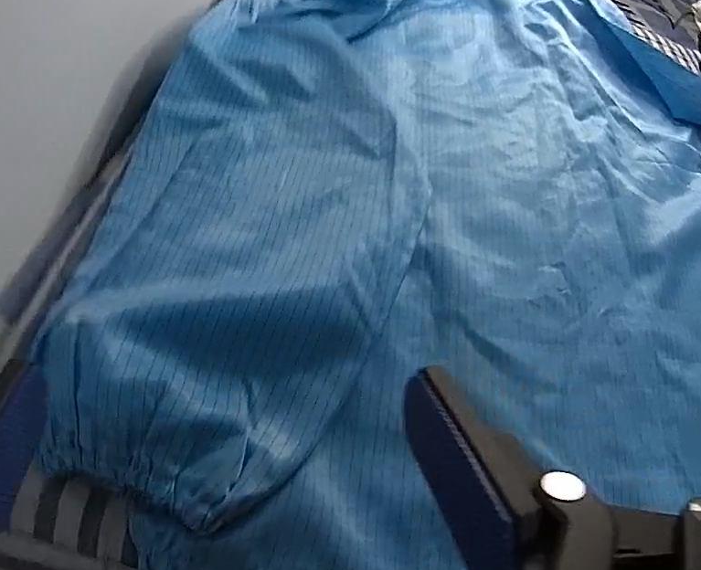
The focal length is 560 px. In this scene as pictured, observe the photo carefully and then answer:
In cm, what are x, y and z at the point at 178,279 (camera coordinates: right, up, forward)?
(-9.6, 0.2, 30.6)

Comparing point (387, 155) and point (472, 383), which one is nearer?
point (472, 383)

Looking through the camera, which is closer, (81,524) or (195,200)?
(81,524)

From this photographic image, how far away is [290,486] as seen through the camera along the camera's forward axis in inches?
9.56

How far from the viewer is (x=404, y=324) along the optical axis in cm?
31.9

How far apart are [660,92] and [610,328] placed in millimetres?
366

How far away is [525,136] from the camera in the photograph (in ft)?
1.512

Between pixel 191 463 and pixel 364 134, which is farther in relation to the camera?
pixel 364 134

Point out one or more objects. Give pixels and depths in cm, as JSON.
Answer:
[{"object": "gathered elastic cuff", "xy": [145, 473], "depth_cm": 22.5}, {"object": "bed", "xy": [72, 514], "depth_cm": 22.2}, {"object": "large blue jacket", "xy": [493, 213], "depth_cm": 39.2}]

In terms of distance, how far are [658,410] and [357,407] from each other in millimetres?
200

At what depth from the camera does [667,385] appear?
1.081 feet

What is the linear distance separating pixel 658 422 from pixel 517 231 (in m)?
0.165

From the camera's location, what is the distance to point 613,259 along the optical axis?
0.390m

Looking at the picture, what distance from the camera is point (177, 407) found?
0.782 feet

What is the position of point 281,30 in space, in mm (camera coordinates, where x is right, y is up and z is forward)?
(-57, 234, 478)

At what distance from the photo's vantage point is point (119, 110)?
1.363 ft

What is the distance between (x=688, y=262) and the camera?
0.405m

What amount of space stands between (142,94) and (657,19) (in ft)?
2.876
